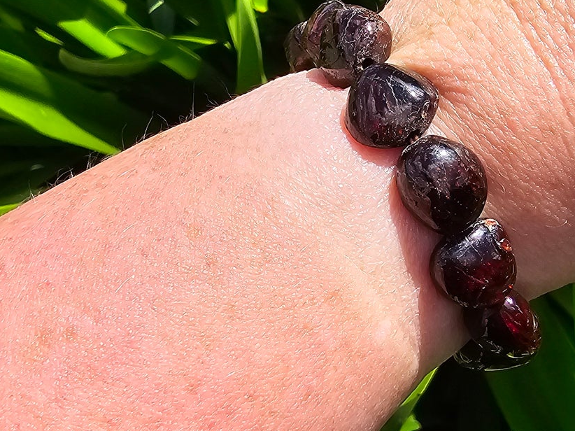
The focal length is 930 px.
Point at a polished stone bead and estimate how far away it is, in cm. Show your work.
Pixel: (389, 107)
Endpoints: (347, 122), (436, 89)
Span in pixels = √((436 − 347)² + (122 − 89)²) = 95 px
Actual span ≈ 1.6 cm
Depth = focal length × actual span / span in pixels = 930 × 1.6 / 95 = 15.7 cm
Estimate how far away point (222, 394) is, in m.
0.142
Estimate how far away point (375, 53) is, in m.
0.163
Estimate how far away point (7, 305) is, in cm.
14.4
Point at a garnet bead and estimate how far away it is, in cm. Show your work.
Pixel: (441, 182)
Endpoints: (411, 143), (472, 222)
Span in pixels = √((472 − 411)² + (222 − 143)²) = 100 px
Actual span ≈ 1.6 cm
Depth = focal length × actual span / span in pixels = 930 × 1.6 / 100 = 14.9 cm
